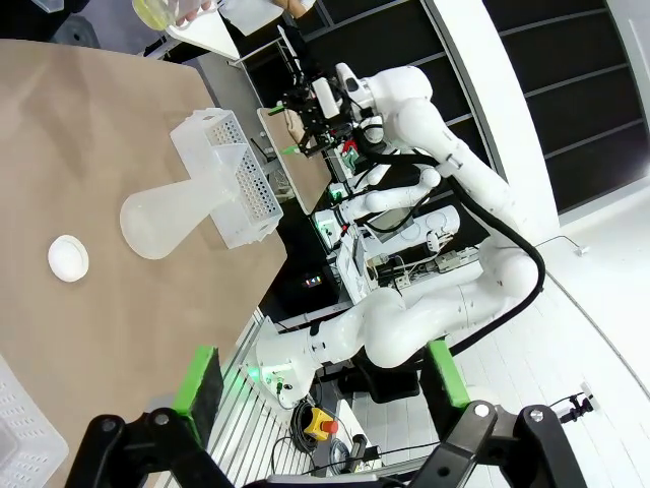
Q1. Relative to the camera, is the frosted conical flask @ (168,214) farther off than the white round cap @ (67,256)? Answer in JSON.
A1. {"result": true}

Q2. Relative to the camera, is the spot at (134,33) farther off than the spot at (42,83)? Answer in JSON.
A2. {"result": true}

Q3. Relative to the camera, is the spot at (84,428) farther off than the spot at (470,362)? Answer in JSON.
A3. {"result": false}

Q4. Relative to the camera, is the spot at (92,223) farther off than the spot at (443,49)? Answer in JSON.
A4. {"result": false}

